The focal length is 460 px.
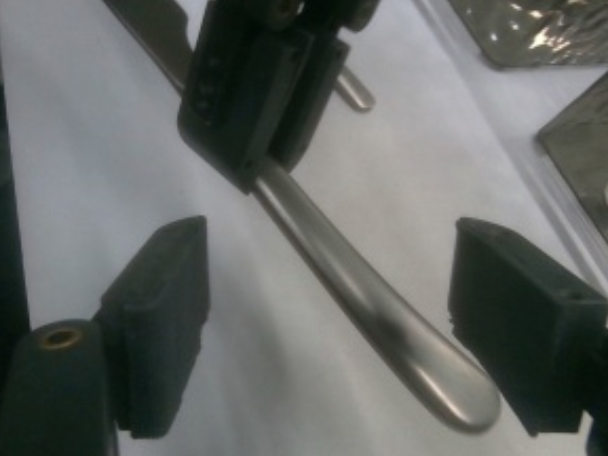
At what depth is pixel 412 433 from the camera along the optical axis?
0.495 feet

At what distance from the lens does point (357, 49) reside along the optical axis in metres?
0.235

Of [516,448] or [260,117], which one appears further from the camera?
[516,448]

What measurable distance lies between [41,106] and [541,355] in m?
0.169

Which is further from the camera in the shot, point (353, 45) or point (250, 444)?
point (353, 45)

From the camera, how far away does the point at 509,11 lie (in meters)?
0.247

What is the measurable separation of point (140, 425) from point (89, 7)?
0.183 meters

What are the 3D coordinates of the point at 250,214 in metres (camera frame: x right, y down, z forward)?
(-0.020, -0.005, 0.167)

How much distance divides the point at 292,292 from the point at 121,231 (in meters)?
0.060

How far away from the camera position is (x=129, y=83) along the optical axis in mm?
177

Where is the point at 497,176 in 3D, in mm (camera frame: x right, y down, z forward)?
(94, -25, 225)

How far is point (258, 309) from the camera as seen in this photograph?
0.498 feet

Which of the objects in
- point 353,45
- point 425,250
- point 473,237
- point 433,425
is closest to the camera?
point 473,237

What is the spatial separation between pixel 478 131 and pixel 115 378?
0.217 metres

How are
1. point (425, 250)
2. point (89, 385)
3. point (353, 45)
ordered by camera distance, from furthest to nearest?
point (353, 45)
point (425, 250)
point (89, 385)

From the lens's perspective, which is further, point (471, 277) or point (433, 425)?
point (433, 425)

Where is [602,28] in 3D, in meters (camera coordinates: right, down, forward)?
(0.172, -0.115, 0.266)

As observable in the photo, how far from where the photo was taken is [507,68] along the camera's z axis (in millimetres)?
274

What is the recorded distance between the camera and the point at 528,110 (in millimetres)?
261

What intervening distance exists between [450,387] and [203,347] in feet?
0.244

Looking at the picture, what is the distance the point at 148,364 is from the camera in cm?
6.9

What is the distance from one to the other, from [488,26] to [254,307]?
215mm

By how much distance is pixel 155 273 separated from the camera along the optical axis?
0.253 feet
